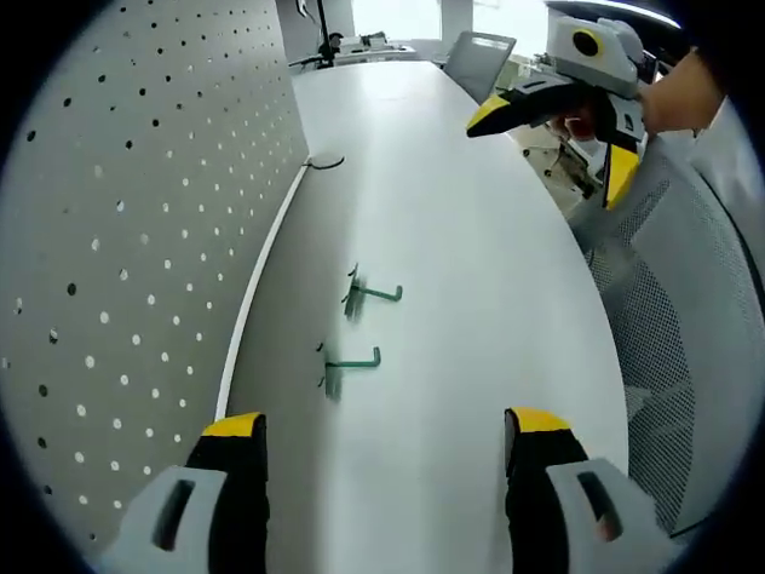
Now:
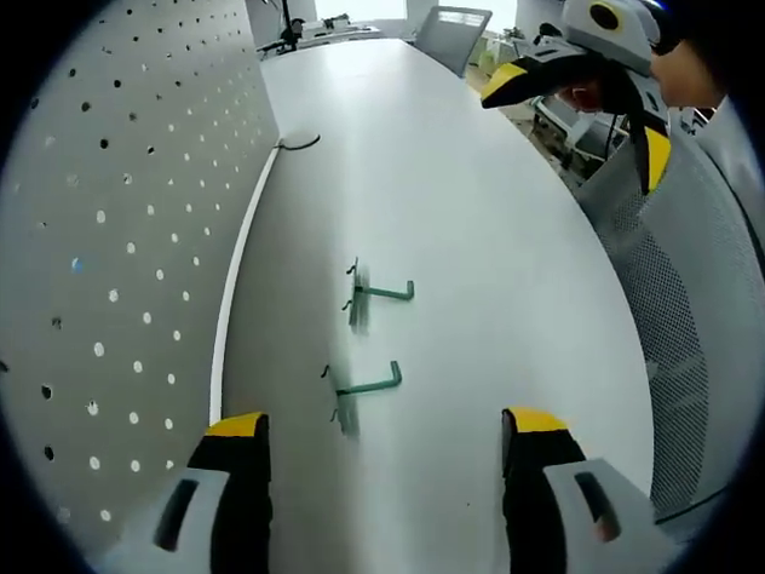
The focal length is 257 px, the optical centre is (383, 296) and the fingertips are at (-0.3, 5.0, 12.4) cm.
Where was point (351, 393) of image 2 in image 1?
[338, 366]
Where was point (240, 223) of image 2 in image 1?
[264, 236]
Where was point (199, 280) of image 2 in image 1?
[220, 291]
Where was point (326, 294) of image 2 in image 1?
[329, 294]
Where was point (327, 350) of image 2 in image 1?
[324, 334]
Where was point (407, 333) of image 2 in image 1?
[393, 327]
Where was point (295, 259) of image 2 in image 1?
[309, 263]
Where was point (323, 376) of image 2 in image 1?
[318, 350]
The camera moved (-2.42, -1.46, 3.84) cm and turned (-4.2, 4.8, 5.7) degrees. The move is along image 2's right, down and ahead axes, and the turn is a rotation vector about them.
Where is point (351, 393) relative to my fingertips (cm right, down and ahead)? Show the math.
Match in image 1: (338, 366)
Lens distortion: small
Corrected for the turn = (338, 366) rotated by (4.2, -4.8, -5.7) degrees = (323, 352)
Parallax in y = 352 − 393 = -41 px
Pixels from centre = 352 − 296 = 56 px
Depth = (focal length × move down − pixels from centre × move ahead) / parallax = (257 × (-1.46) − 56 × 3.84) / (-41) = (-375.22 − 215.04) / (-41) = -590.26 / (-41) = 14.4 cm
Right of the camera ≈ -1.9 cm
Down from the camera ≈ 5.8 cm
From the fingertips = (right, down, depth) − fingertips = (-1.9, 5.8, 14.4) − (-0.3, 5.0, 12.4) = (-1.6, 0.8, 2.0) cm
Between the fingers? no
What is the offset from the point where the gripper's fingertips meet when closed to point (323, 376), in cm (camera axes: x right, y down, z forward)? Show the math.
Match in image 1: (318, 350)
Lens distortion: small
Corrected for the turn = (318, 350) rotated by (4.2, -4.8, -5.7) degrees = (301, 339)
Parallax in y = 339 − 376 = -37 px
Pixels from centre = 339 − 296 = 43 px
Depth = (focal length × move down − pixels from centre × move ahead) / parallax = (257 × (-1.46) − 43 × 3.84) / (-37) = (-375.22 − 165.12) / (-37) = -540.34 / (-37) = 14.6 cm
Right of the camera ≈ -3.6 cm
Down from the camera ≈ 4.8 cm
From the fingertips = (right, down, depth) − fingertips = (-3.6, 4.8, 14.6) − (-0.3, 5.0, 12.4) = (-3.3, -0.2, 2.2) cm
Between the fingers? no
